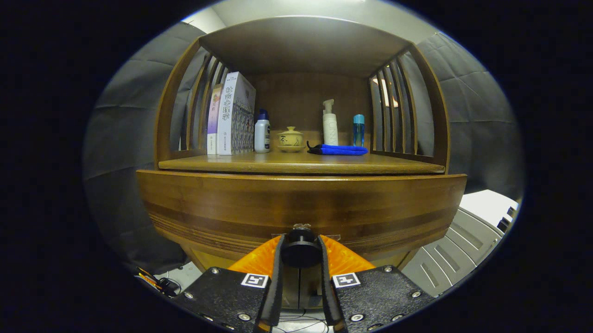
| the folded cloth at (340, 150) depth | 0.359m. |
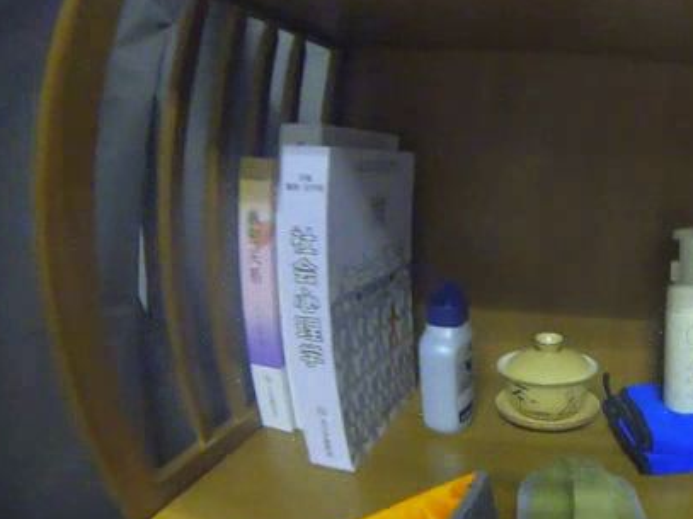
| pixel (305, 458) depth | 0.401m. |
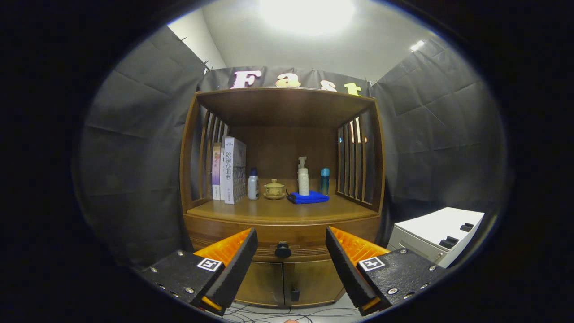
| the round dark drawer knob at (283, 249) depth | 0.267m. |
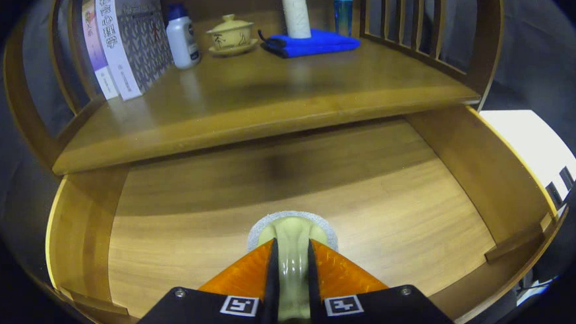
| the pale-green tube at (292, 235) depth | 0.148m. |
